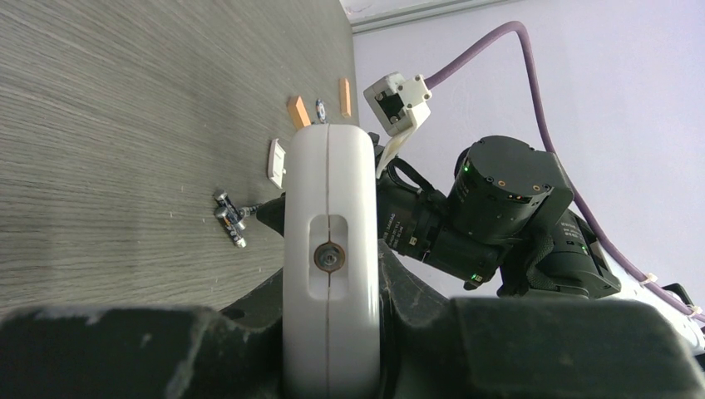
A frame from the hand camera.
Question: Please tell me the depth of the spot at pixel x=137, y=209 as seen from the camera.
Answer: About 22.0 cm

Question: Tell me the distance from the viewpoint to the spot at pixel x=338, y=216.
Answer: About 6.1 cm

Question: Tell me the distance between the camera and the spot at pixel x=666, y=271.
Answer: About 72.1 cm

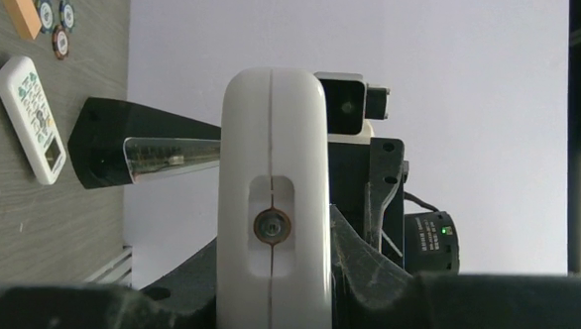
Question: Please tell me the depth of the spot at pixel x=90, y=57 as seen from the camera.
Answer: About 60.9 cm

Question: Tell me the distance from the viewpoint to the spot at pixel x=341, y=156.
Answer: About 28.9 cm

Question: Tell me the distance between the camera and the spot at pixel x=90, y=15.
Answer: About 59.8 cm

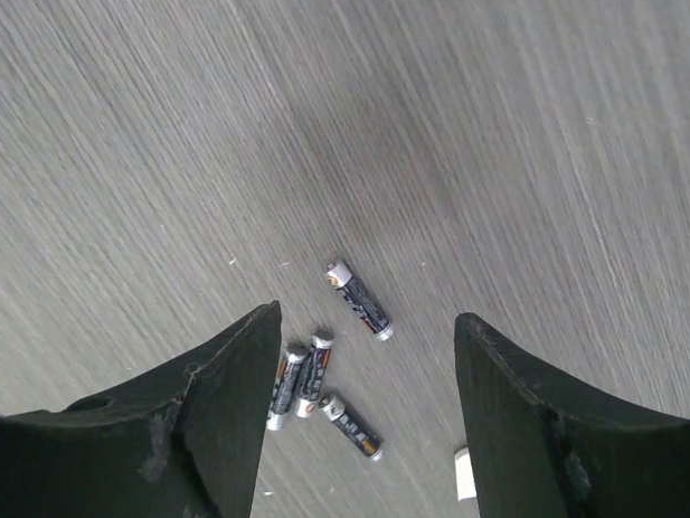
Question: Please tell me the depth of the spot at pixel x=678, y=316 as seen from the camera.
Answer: About 23.5 cm

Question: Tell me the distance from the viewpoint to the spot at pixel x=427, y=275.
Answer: About 22.3 cm

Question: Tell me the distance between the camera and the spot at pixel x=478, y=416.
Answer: About 11.0 cm

